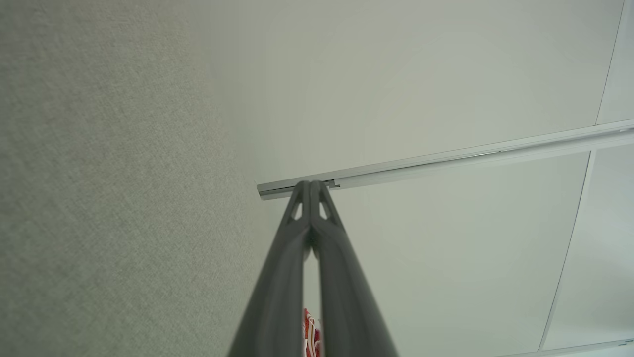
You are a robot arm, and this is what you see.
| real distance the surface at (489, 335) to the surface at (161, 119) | 127.6 cm |
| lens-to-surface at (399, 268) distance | 81.3 cm |
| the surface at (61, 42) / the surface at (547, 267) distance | 120.7 cm |
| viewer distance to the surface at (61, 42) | 15.0 cm |
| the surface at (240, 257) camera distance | 31.4 cm |
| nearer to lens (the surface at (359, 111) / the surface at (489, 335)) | the surface at (359, 111) |
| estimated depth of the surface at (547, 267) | 78.5 cm |
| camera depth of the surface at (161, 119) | 22.7 cm |
